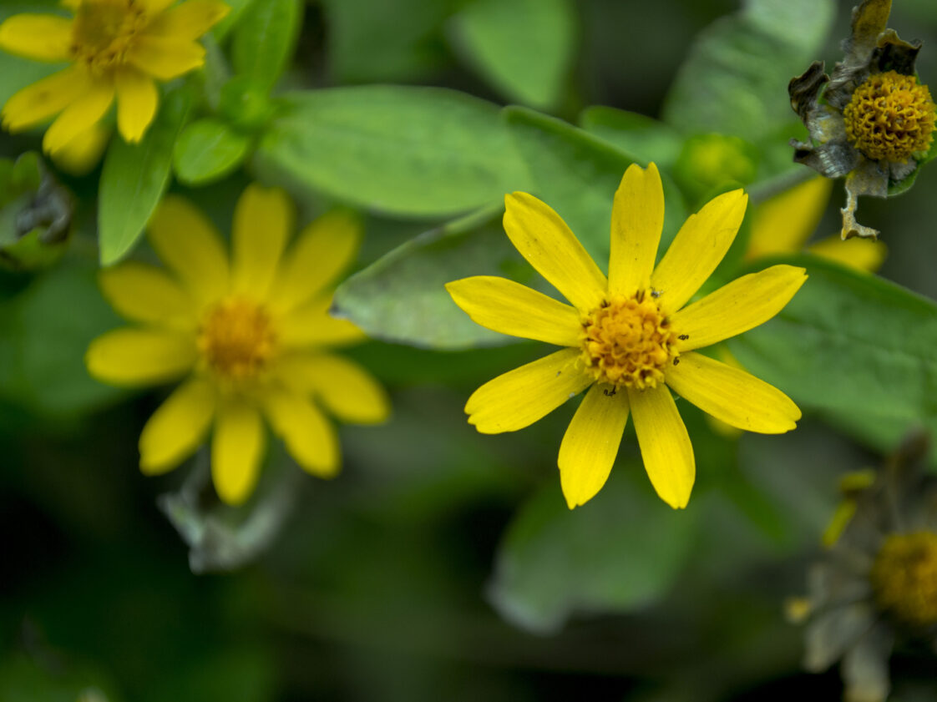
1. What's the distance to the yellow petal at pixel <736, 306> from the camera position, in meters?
0.096 meters from the camera.
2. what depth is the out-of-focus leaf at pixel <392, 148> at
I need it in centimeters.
11.2 centimeters from the camera.
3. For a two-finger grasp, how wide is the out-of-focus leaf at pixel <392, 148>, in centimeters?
Maybe 1.0 centimeters.
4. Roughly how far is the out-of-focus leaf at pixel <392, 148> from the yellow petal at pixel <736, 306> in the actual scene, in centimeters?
Best guess: 3.2 centimeters.
